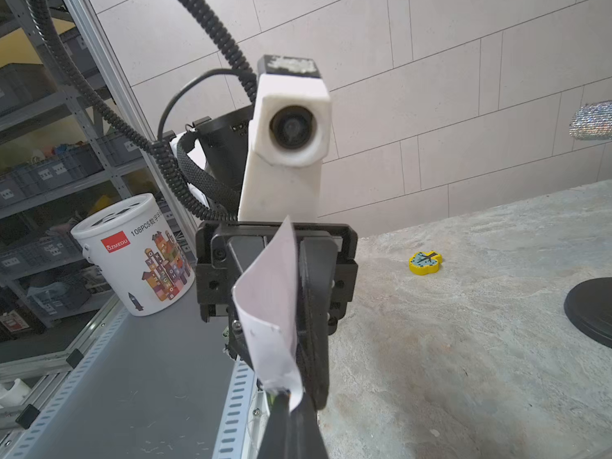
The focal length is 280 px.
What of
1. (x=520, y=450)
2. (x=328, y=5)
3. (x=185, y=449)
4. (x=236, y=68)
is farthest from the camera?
(x=328, y=5)

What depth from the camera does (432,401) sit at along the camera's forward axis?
32.4 centimetres

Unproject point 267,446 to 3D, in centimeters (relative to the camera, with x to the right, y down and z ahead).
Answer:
(-0.9, 4.9, 6.3)

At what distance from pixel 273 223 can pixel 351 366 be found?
0.990 feet

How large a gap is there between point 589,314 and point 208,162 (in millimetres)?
465

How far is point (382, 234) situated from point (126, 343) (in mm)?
614

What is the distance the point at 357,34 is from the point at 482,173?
394 millimetres

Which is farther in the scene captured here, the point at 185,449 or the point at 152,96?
the point at 152,96

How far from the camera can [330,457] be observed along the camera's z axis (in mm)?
299

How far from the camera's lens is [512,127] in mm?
621

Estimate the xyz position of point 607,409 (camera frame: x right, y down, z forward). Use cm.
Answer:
(29.7, 16.6, 28.2)

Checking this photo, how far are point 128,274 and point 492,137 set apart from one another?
834mm

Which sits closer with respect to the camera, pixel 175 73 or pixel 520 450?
pixel 520 450

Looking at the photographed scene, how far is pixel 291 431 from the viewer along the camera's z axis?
0.067 meters

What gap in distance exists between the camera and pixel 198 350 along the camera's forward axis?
0.489m

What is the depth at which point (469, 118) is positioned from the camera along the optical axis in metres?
0.616

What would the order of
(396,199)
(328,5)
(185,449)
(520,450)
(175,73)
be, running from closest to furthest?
(520,450) → (185,449) → (328,5) → (175,73) → (396,199)

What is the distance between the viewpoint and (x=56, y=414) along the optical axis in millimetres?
447

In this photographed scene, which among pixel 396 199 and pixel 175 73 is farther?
pixel 396 199

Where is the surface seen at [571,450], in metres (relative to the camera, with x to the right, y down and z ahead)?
(0.247, 0.192, 0.261)

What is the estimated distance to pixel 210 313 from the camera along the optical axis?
0.591 feet

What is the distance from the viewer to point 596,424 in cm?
27.3

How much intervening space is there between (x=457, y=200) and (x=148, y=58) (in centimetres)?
75.3
